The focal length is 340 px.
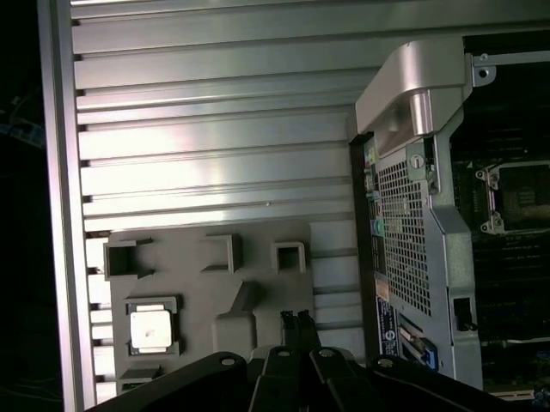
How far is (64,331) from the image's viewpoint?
1.211ft

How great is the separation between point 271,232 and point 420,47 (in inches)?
8.73

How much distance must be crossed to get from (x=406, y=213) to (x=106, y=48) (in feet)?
1.179

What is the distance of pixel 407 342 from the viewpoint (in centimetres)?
31.9

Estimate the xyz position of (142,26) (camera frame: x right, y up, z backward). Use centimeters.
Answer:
(-14.5, 20.7, -37.4)

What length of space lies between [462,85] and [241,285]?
25.6cm

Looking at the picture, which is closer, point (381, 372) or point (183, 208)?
point (381, 372)

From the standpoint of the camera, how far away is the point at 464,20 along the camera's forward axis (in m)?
0.368

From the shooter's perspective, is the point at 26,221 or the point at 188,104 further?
the point at 26,221

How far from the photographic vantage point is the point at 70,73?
0.374 metres

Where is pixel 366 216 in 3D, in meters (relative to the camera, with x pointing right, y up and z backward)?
(0.096, -0.004, -0.352)

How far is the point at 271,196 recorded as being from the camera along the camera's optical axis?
37.0 cm

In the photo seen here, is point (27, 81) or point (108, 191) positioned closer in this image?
point (108, 191)

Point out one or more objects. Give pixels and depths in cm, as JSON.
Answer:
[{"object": "cpu", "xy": [154, 328], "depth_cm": 34.9}]

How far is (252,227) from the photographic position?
366 millimetres

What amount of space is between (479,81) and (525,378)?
1.038ft

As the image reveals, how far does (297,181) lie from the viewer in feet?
1.213

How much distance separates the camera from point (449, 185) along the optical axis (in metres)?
0.216
